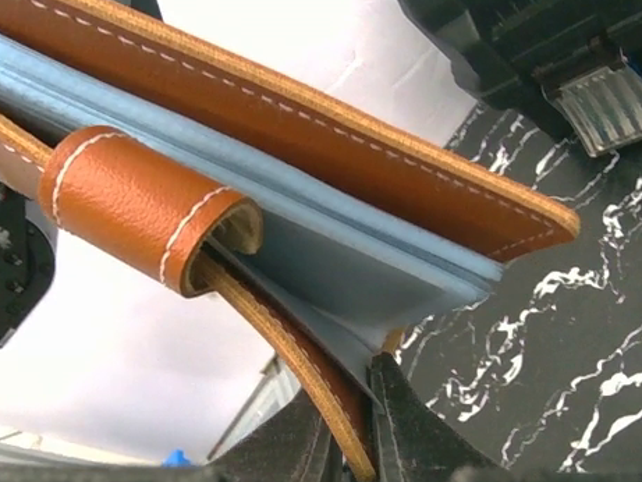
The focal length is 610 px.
How should the gripper move sideways to line up with the wallet at <243, 185>: to the left or to the right?

left

From the camera's view, does the wallet at <243, 185> sit to the right or to the left of the strap at <123, 195>?

right

